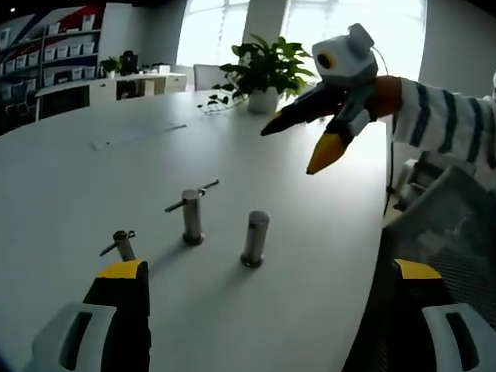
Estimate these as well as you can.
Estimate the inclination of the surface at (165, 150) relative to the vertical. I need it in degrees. 90 degrees.
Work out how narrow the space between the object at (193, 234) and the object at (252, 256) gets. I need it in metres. 0.050 m.
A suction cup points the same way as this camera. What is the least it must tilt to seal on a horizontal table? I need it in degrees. 58 degrees.
